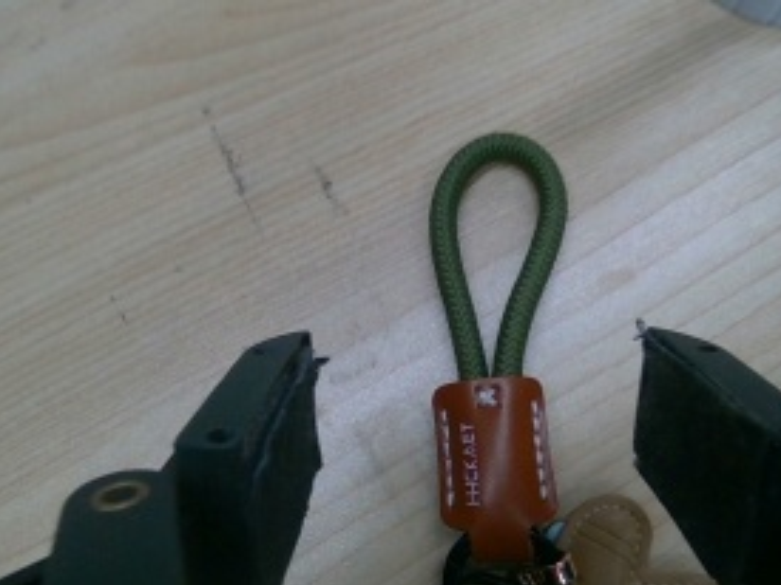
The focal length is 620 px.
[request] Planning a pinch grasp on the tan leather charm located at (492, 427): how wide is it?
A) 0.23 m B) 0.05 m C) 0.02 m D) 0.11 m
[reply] C
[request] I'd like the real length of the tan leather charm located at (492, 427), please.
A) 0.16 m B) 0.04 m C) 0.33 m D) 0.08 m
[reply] B
